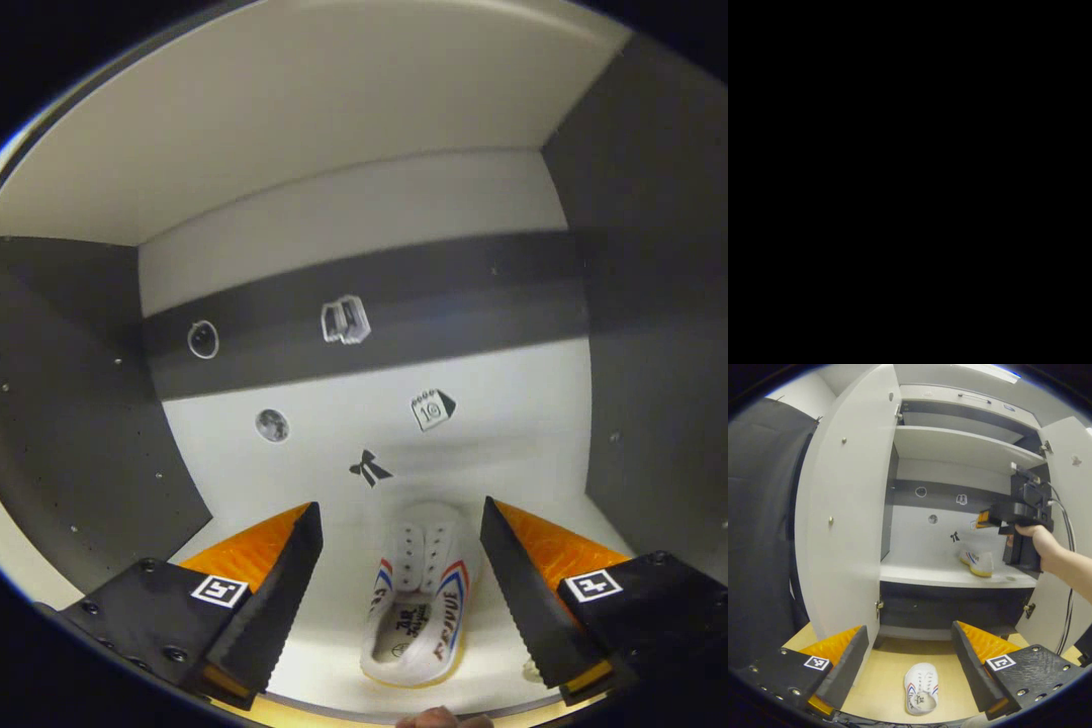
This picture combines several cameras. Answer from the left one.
(1) Where along the depth axis is the surface at (254, 538), counting from the camera?
Solution: 10.6 centimeters.
(2) Could you estimate how far the surface at (240, 569) is from the camera?
Solution: 8.0 centimeters.
(3) So how far away from us is the surface at (272, 407) in this picture?
Solution: 27.2 centimeters.
(4) Tell me which of the surface at (284, 481) and the surface at (659, 252) is more distant from the lens.
Solution: The surface at (284, 481).
(5) Range to the surface at (557, 556)?
Solution: 7.7 centimeters.
(6) Could you estimate how far the surface at (467, 504) is from the camera?
Solution: 27.1 centimeters.
